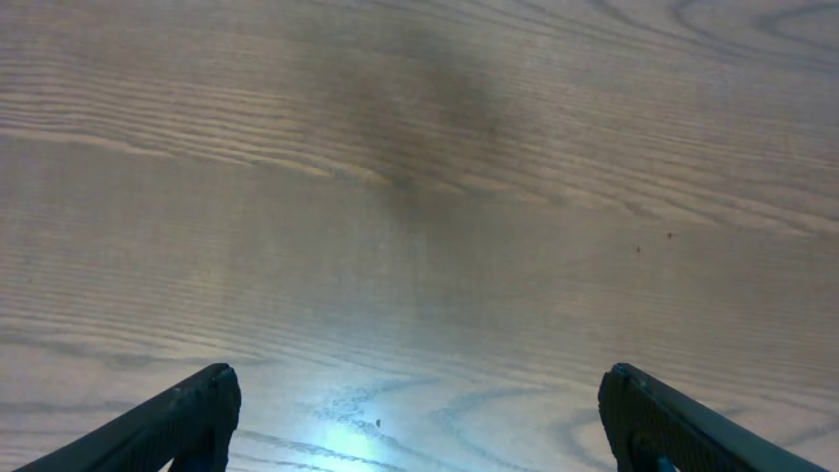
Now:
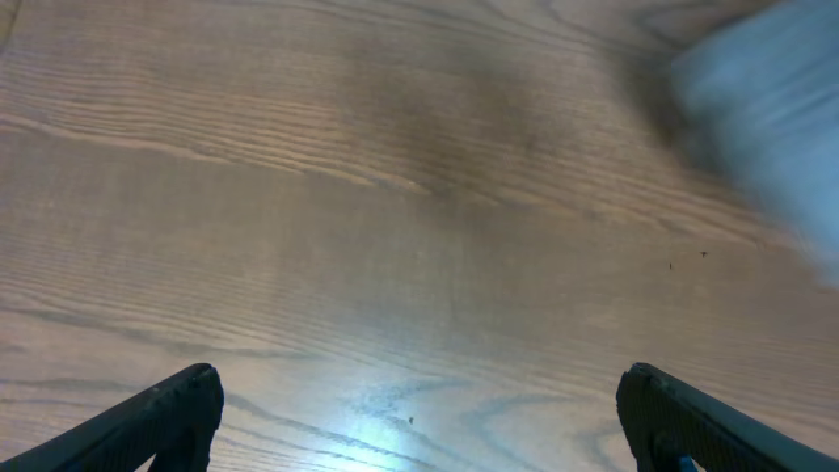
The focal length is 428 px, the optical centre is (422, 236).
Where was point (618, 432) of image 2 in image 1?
[593, 425]
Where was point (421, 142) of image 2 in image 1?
[379, 129]
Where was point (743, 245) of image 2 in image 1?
[708, 226]
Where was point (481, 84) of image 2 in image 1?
[440, 67]
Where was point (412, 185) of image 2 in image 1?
[370, 174]
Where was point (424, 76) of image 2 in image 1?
[379, 60]
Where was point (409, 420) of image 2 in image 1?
[376, 422]
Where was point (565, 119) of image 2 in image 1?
[528, 103]
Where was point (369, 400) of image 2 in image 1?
[332, 404]
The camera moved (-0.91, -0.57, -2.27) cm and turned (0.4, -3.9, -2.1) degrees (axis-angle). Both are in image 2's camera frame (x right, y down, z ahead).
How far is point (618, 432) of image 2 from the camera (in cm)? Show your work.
Same point in image 1: (593, 425)
Lens distortion: small
With the camera's turn undone = (593, 425) rotated by (-0.4, 3.9, 2.1) degrees = (621, 441)
Parallax in y = 441 - 432 = 9 px, too small to triangulate
Depth ≈ 41.0 cm
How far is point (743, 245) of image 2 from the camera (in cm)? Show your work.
Same point in image 1: (708, 226)
Lens distortion: small
With the camera's turn undone = (708, 226) rotated by (-0.4, 3.9, 2.1) degrees = (752, 240)
Parallax in x = 752 - 743 = 9 px, too small to triangulate
Depth ≈ 44.1 cm
